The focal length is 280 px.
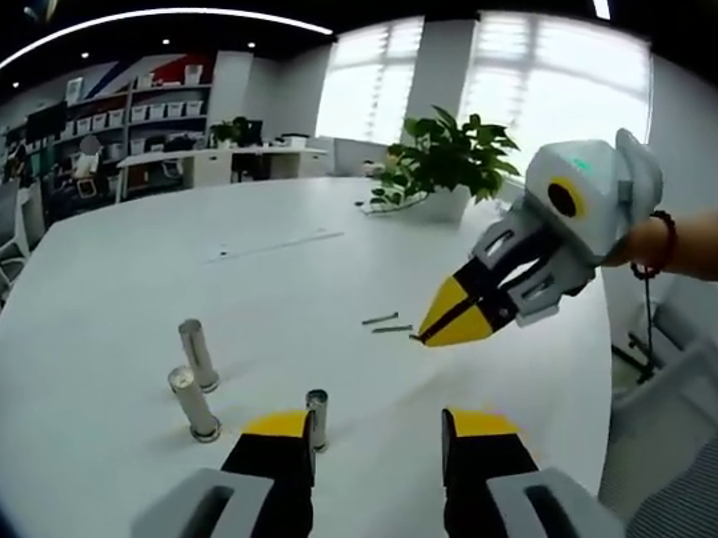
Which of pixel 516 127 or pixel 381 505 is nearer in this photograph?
pixel 381 505

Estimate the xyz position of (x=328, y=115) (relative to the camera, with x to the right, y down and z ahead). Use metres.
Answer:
(-0.502, -2.430, 3.968)

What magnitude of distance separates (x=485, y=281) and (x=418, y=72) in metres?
3.31

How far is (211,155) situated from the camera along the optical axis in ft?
7.95

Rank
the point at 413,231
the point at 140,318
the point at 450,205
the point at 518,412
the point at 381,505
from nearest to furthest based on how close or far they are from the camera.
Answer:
the point at 381,505
the point at 518,412
the point at 140,318
the point at 413,231
the point at 450,205

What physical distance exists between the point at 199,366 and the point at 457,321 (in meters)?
0.20

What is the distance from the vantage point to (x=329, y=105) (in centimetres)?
392.6

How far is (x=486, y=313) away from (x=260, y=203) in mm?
709

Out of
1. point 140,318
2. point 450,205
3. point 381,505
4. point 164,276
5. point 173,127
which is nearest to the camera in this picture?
point 381,505

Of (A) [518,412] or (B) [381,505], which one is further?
(A) [518,412]

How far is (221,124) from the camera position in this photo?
2781 mm

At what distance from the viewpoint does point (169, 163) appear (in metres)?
3.39

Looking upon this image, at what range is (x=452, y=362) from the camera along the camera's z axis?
0.938ft

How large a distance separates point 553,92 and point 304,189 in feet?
7.62

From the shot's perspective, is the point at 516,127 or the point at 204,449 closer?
the point at 204,449

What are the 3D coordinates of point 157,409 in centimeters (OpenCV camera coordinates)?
(-17.2, 11.4, 17.1)

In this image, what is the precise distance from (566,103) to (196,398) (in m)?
2.76

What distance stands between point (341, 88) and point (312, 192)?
3711 mm

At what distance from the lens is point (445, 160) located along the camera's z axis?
74.9 cm

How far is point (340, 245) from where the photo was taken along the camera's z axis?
0.53 metres

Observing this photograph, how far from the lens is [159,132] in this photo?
362.1 cm

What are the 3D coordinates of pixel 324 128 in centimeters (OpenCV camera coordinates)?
(-56.6, -224.0, 408.1)

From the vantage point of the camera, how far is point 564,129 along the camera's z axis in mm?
1674
